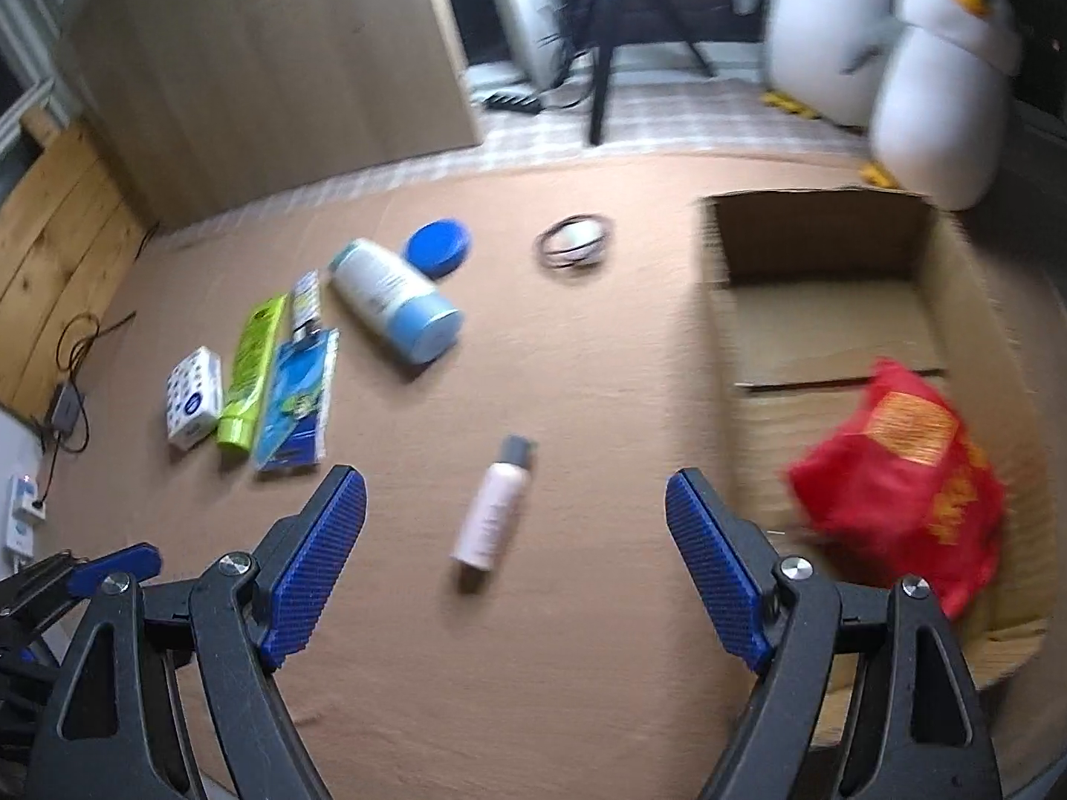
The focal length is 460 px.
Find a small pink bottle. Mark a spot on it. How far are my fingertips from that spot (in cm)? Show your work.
Where the fingertips would meet: pixel (517, 476), depth ~ 12.9 cm
Small pink bottle: pixel (493, 503), depth ~ 21.5 cm
Ahead = object depth - fingertip depth = 21.5 - 12.9 = 8.6 cm
Right of the fingertips ~ -1.1 cm
Down from the fingertips ~ 3.8 cm
Total distance = sqrt(ahead**2 + right**2 + down**2) = sqrt(8.6**2 + (-1.1)**2 + 3.8**2) = 9.5 cm
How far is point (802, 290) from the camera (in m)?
0.239
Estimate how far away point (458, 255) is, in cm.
32.6
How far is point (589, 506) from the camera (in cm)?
21.9
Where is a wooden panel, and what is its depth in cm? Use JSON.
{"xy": [274, 41], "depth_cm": 34.4}
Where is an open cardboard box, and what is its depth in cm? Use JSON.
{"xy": [820, 238], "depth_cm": 22.5}
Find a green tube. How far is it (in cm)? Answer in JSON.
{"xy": [252, 368], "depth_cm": 31.8}
